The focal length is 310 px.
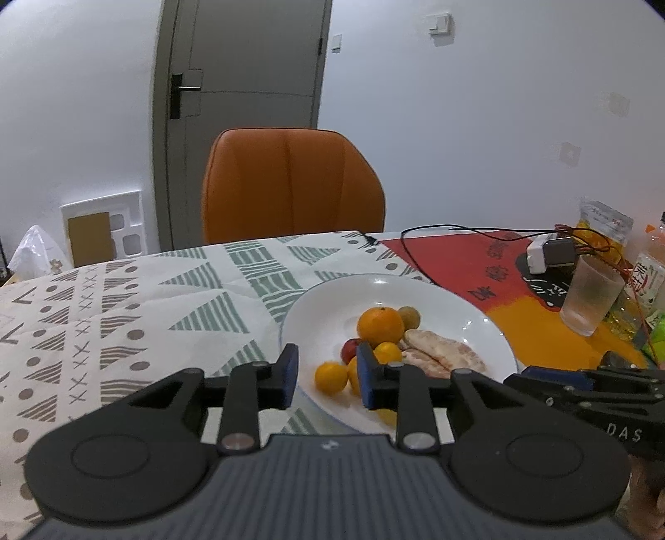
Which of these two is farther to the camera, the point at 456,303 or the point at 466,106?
the point at 466,106

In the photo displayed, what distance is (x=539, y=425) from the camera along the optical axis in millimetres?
56

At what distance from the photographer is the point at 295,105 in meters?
1.48

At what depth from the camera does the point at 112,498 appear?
0.113 ft

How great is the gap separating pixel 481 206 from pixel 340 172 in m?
0.44

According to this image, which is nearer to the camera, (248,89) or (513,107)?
(513,107)

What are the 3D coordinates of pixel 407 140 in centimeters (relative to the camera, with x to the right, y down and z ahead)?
(29.3, -51.7, 105.8)

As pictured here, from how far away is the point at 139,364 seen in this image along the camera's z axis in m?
0.22

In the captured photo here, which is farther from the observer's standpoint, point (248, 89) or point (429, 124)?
point (248, 89)

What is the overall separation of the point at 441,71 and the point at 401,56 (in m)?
0.23

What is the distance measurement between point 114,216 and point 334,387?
155.7cm

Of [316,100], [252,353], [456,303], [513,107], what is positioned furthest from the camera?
[316,100]

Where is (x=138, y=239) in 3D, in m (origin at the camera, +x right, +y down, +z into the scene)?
(-0.990, -0.202, 1.372)

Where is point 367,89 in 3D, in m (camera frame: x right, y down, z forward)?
(0.167, -0.826, 1.172)

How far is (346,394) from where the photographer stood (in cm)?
22.9

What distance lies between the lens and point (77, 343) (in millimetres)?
226

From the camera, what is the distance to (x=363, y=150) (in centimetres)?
129.6

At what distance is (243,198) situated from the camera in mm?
627

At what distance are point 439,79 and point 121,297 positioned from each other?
3.520 ft

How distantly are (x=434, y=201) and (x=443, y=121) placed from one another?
0.28m

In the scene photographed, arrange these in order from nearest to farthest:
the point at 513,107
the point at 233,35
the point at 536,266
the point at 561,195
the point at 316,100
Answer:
1. the point at 536,266
2. the point at 561,195
3. the point at 513,107
4. the point at 233,35
5. the point at 316,100

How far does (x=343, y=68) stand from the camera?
1.28 m

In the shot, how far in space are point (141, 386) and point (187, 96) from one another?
1481mm
